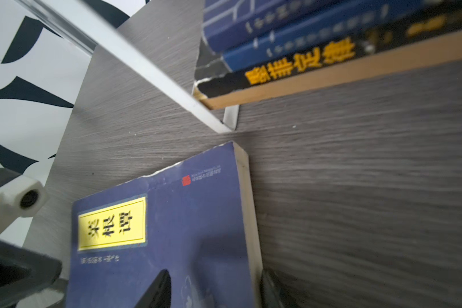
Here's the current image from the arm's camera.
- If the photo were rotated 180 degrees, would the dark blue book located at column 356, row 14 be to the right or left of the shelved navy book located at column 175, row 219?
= left
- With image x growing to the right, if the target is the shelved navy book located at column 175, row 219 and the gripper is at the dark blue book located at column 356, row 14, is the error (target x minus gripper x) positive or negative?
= negative
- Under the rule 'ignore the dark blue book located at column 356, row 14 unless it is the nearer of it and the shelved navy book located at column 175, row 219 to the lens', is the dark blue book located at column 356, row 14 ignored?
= no
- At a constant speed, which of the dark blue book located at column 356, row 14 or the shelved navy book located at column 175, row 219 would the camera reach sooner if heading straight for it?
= the dark blue book
